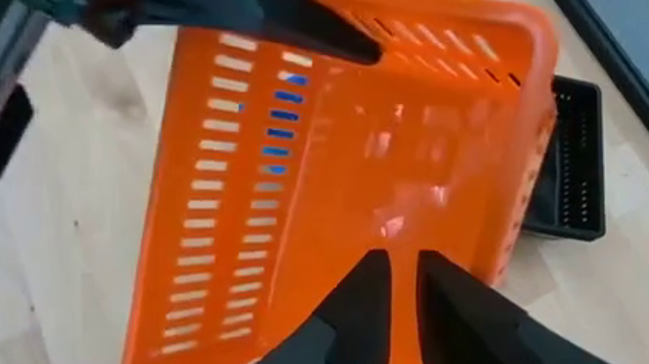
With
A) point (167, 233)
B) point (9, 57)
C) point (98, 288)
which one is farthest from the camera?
point (98, 288)

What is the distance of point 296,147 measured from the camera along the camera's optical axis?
19.9cm

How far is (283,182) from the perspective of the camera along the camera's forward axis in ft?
0.66

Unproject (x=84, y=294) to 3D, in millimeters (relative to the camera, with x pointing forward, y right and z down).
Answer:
(432, -202, 96)

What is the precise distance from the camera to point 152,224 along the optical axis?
168 mm

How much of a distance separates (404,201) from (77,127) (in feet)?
1.35

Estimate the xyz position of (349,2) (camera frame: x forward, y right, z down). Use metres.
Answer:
(0.122, 0.006, -0.044)

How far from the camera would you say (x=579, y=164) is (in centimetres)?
44.9

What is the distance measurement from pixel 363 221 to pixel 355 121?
0.04 m

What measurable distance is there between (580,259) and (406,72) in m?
0.39

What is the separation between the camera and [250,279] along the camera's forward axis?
0.667 feet

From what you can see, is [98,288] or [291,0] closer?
[291,0]

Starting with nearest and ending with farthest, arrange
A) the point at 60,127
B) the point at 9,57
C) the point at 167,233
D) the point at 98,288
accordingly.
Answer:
the point at 9,57
the point at 167,233
the point at 98,288
the point at 60,127

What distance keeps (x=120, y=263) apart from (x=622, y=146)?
1.714ft

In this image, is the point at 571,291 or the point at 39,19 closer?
the point at 39,19

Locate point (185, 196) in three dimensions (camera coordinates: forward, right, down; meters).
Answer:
(0.173, -0.047, 0.005)

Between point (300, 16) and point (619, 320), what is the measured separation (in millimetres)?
462

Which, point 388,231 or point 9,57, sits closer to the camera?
point 9,57

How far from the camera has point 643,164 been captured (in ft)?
1.69

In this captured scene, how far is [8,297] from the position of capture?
1.405ft

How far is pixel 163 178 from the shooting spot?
165mm

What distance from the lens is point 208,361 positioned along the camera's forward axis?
0.652 ft

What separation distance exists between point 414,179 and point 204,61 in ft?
0.27
